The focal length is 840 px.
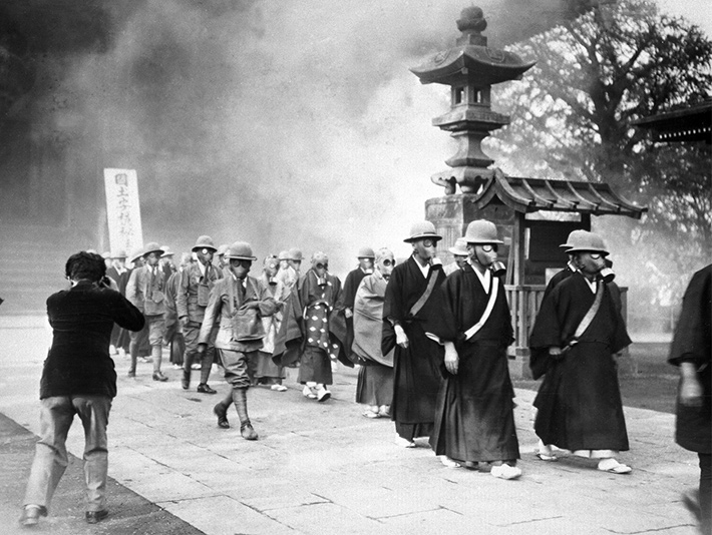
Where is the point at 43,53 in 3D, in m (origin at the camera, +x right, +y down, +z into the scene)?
(-5.84, -4.01, 15.80)

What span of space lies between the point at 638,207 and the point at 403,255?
10.8m

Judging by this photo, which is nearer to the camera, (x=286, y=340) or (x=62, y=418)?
(x=62, y=418)

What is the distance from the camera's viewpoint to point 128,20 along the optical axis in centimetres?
2025

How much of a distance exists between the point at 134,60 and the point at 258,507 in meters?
18.4

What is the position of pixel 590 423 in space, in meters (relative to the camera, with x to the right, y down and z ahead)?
(1.71, 1.14, 6.16)

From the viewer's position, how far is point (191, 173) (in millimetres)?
24891

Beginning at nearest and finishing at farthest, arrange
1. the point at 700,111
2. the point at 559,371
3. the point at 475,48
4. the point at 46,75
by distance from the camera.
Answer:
1. the point at 559,371
2. the point at 700,111
3. the point at 475,48
4. the point at 46,75

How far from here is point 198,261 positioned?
11.3m

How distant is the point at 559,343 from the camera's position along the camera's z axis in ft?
20.7

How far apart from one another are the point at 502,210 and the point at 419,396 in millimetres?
7022

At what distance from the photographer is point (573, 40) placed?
19.2m

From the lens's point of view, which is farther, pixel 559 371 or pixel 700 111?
pixel 700 111

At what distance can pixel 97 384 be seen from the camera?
477cm

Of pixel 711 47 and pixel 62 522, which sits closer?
pixel 62 522

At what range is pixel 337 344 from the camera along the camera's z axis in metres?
10.2

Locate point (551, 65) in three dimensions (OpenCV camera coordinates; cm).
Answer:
(458, -475, 1983)

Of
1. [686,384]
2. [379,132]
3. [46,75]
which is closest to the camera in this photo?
[686,384]

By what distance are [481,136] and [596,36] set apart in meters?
5.86

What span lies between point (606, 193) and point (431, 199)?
3.18 metres

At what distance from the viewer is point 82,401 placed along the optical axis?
15.6 feet

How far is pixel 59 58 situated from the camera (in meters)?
17.5

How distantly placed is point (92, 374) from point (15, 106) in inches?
591
